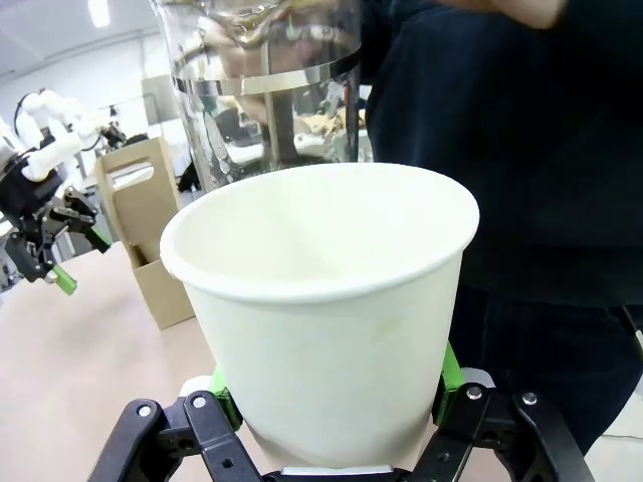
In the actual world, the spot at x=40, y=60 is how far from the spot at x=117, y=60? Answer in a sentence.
Measured in 3D, the distance from the spot at x=40, y=60 to the spot at x=117, y=60 is 1.36 metres.

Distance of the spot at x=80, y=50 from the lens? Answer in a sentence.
From where the picture was taken, the spot at x=80, y=50 is about 4.39 metres away.

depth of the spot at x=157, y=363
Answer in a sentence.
From where the picture was taken, the spot at x=157, y=363 is about 0.38 metres away.

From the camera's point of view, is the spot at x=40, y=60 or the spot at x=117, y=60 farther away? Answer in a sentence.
Between the spot at x=117, y=60 and the spot at x=40, y=60, the object deeper in the scene is the spot at x=117, y=60.

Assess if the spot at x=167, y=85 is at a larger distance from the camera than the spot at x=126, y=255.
Yes

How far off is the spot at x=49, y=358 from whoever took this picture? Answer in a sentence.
The depth of the spot at x=49, y=358 is 0.39 metres.

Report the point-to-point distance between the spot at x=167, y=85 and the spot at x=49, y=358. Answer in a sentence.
The distance from the spot at x=167, y=85 to the spot at x=49, y=358 is 6.16 metres.

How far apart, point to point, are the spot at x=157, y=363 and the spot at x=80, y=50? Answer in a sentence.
A straight line from the spot at x=157, y=363 to the spot at x=80, y=50 would be 6.43 metres long.

